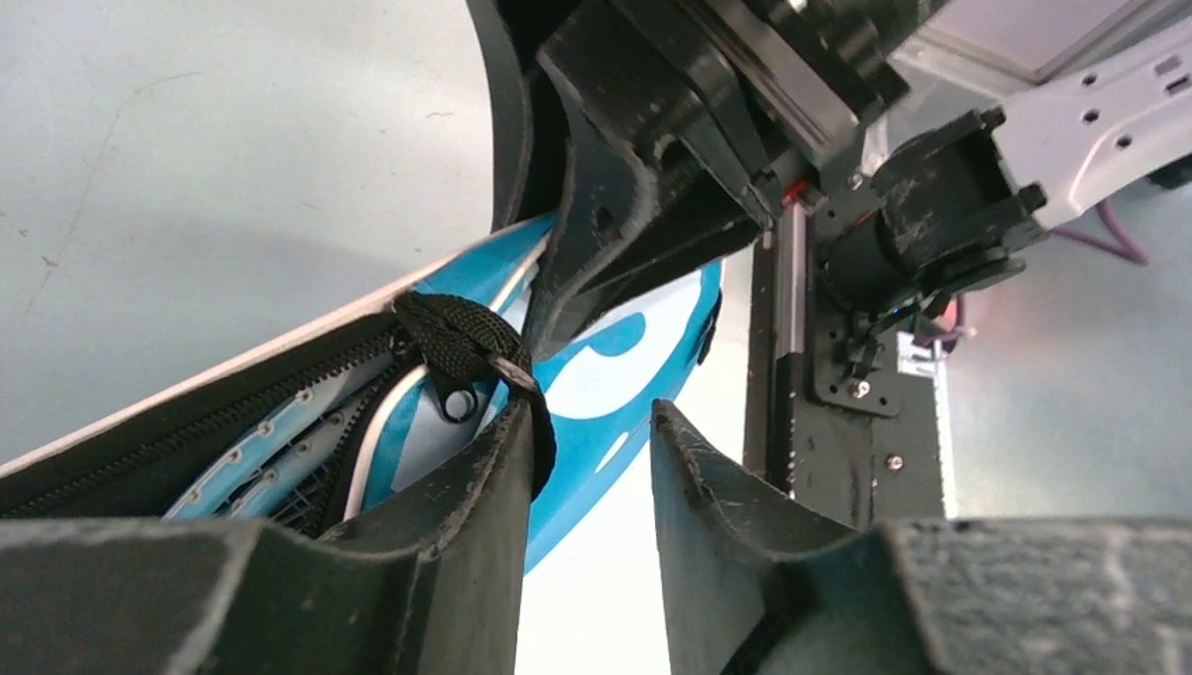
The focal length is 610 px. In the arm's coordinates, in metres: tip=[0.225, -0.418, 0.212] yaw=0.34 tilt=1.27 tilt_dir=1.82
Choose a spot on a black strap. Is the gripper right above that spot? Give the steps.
Black strap: pixel (470, 343)
Spot straight below the gripper: (494, 503)
Gap right in the image ≈ -0.031 m
Gap up in the image ≈ 0.010 m
Image right, in the arm's axes = (cos(yaw), sin(yaw)) = (cos(0.34), sin(0.34)) = (0.943, 0.333)
Image up, in the arm's axes = (-sin(yaw), cos(yaw)) = (-0.333, 0.943)
Move = gap right * image right + gap up * image up = -0.031 * (0.943, 0.333) + 0.010 * (-0.333, 0.943) = (-0.033, -0.001) m
Goal = tip + move = (0.225, -0.418) + (-0.033, -0.001) = (0.192, -0.419) m
Distance to move = sqrt((-0.033)^2 + (-0.001)^2) = 0.033 m
Lined up (within 0.02 m)? 0.033 >= 0.02, so no
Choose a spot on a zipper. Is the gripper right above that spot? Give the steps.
Zipper: pixel (255, 407)
Spot straight below the gripper: (494, 503)
Gap right in the image ≈ -0.074 m
Gap up in the image ≈ -0.005 m (as if seen from straight overhead; perspective puts the point's pixel above the landing spot)
Image right, in the arm's axes = (cos(yaw), sin(yaw)) = (cos(0.34), sin(0.34)) = (0.943, 0.333)
Image up, in the arm's axes = (-sin(yaw), cos(yaw)) = (-0.333, 0.943)
Move = gap right * image right + gap up * image up = -0.074 * (0.943, 0.333) + (-0.005) * (-0.333, 0.943) = (-0.068, -0.029) m
Goal = tip + move = (0.225, -0.418) + (-0.068, -0.029) = (0.157, -0.447) m
Distance to move = sqrt((-0.068)^2 + (-0.029)^2) = 0.074 m
Lined up (within 0.02 m)? 0.074 >= 0.02, so no
